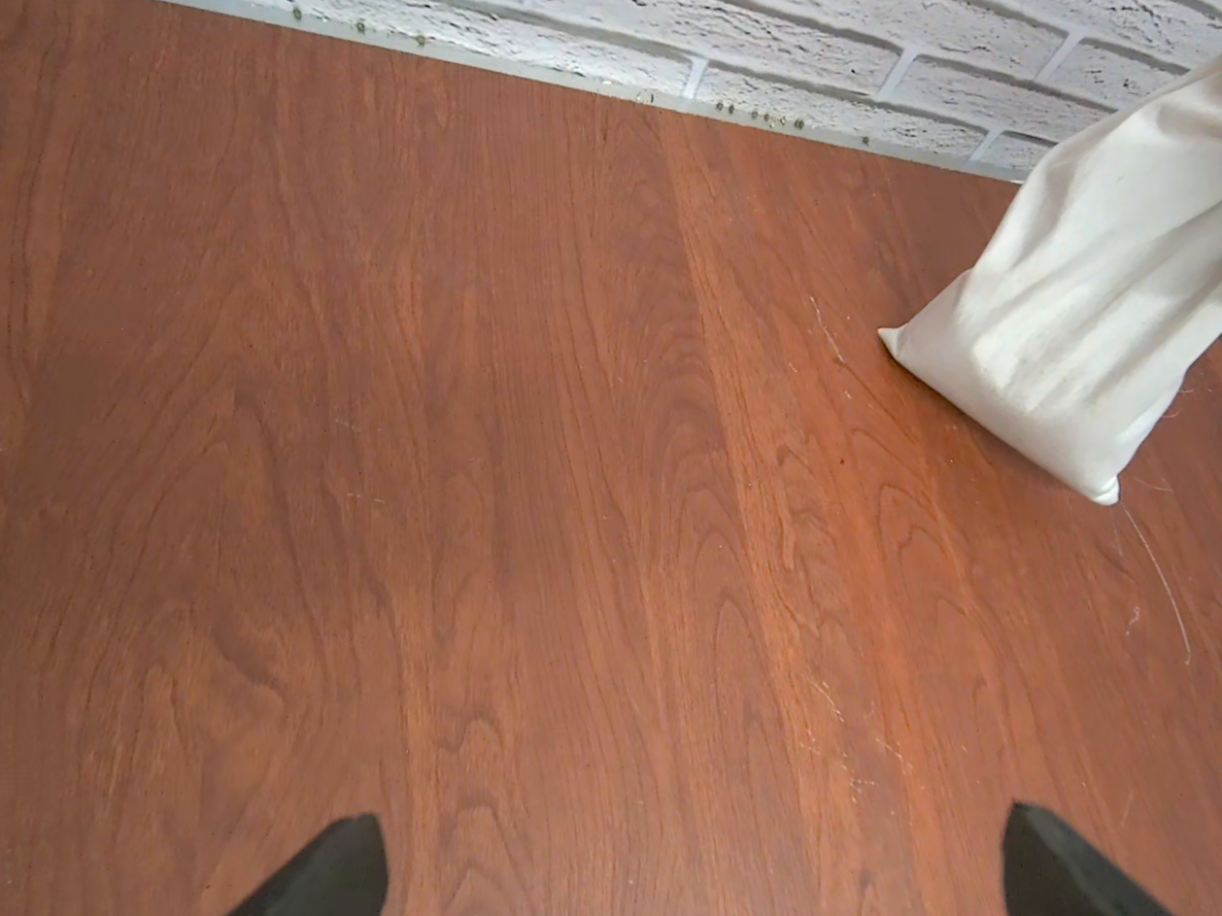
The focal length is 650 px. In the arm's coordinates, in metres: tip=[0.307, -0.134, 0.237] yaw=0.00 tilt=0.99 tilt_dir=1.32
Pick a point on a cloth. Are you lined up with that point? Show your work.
Cloth: pixel (1135, 246)
Where the gripper would land, going straight down: (517, 832)
Error right in the picture: about 0.288 m
Error up in the picture: about 0.270 m
Picture right, in the arm's axes = (cos(yaw), sin(yaw)) = (cos(0.00), sin(0.00)) = (1.000, 0.000)
Picture up, in the arm's axes = (-sin(yaw), cos(yaw)) = (0.000, 1.000)
Move = error right * picture right + error up * picture up = 0.288 * (1.000, 0.000) + 0.270 * (0.000, 1.000) = (0.288, 0.270) m
Target = tip + move = (0.307, -0.134) + (0.288, 0.270) = (0.595, 0.136) m
Length of the move = sqrt(0.288^2 + 0.270^2) = 0.395 m
Lined up (within 0.02 m)? 0.395 >= 0.02, so no
